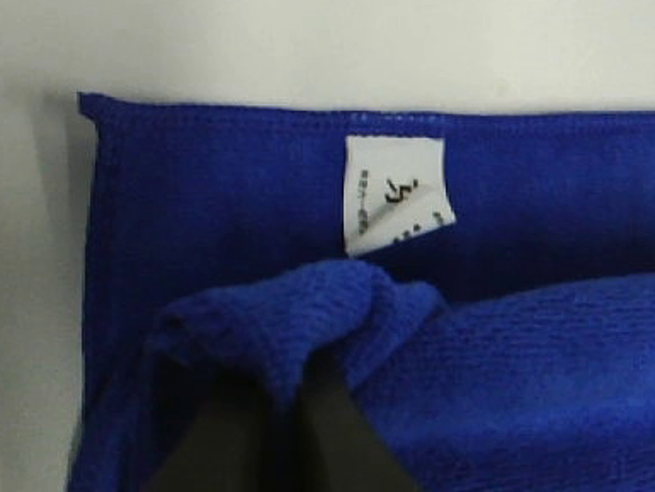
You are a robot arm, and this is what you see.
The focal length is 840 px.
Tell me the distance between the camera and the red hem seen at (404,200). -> I'd need a view that shows the red hem, and this one doesn't.
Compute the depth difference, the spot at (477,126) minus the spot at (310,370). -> 93mm
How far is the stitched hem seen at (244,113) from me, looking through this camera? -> 180mm
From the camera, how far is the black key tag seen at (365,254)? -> I don't see any black key tag in this image.
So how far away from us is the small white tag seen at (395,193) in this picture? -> 196mm
